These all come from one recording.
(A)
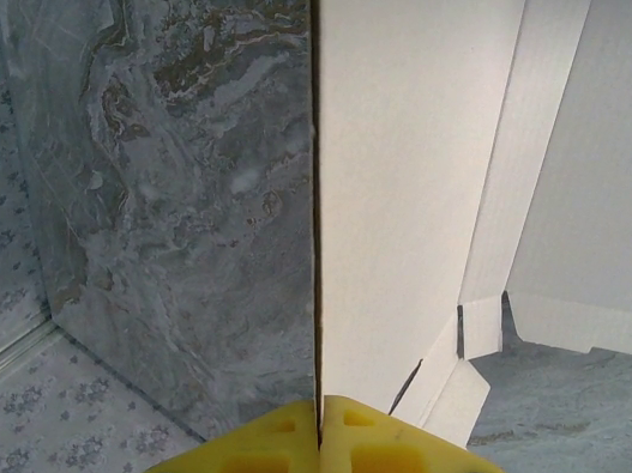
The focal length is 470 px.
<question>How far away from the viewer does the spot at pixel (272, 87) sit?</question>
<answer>28.7 cm</answer>
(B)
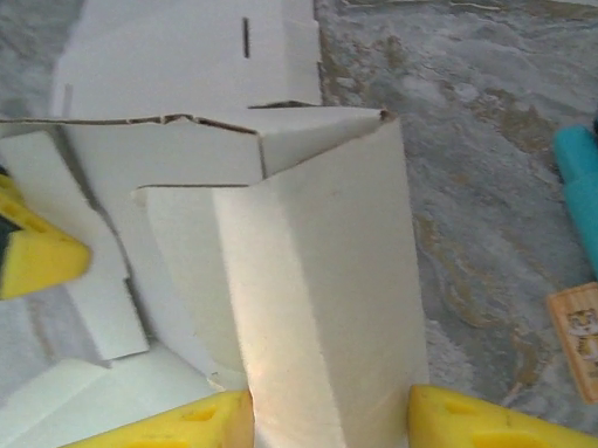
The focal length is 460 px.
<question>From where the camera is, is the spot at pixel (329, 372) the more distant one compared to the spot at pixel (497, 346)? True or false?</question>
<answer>False</answer>
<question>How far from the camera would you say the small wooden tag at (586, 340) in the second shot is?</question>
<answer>23.2 cm</answer>
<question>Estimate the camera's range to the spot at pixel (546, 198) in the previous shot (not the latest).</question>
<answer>21.4 cm</answer>
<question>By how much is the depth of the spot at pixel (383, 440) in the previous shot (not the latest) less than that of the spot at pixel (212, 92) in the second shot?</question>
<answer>30.0 cm</answer>
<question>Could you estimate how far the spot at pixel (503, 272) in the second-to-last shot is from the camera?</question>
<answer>23.5 cm</answer>
